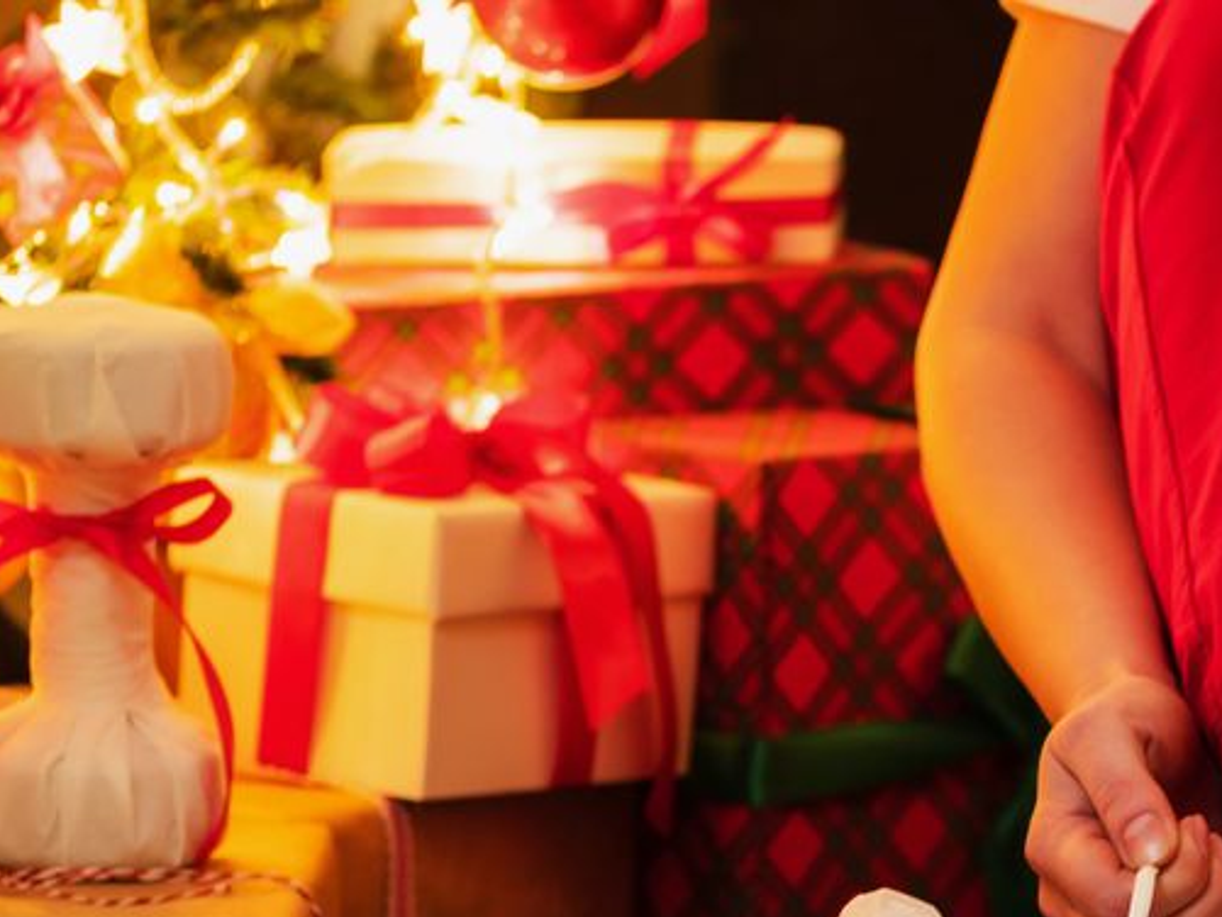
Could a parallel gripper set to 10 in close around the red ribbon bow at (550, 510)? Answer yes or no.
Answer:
yes
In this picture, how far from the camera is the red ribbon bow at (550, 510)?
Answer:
193 cm
